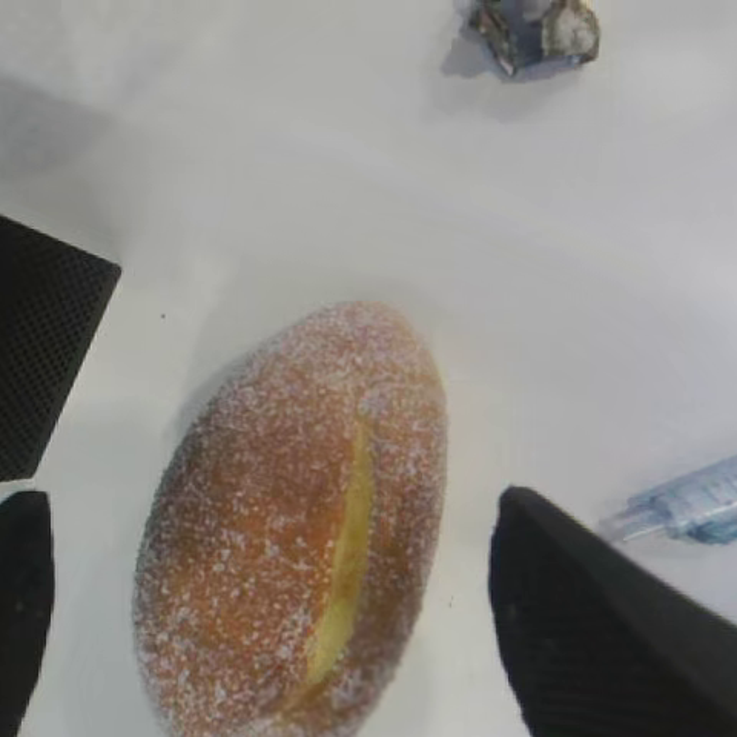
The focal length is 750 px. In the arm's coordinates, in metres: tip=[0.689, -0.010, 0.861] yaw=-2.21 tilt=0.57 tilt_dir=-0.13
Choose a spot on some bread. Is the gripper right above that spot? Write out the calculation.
Bread: pixel (292, 521)
Spot straight below the gripper: (310, 523)
Gap right in the image ~ -0.004 m
Gap up in the image ~ 0.000 m
Image right, in the arm's axes = (cos(yaw), sin(yaw)) = (cos(-2.21), sin(-2.21)) = (-0.597, -0.803)
Image up, in the arm's axes = (-sin(yaw), cos(yaw)) = (0.803, -0.597)
Move = gap right * image right + gap up * image up = -0.004 * (-0.597, -0.803) + 0.000 * (0.803, -0.597) = (0.002, 0.003) m
Target = tip + move = (0.689, -0.010) + (0.002, 0.003) = (0.691, -0.007) m
Length of the move = sqrt(0.002**2 + 0.003**2) = 0.004 m
Lined up (within 0.02 m)? 0.004 < 0.02, so yes
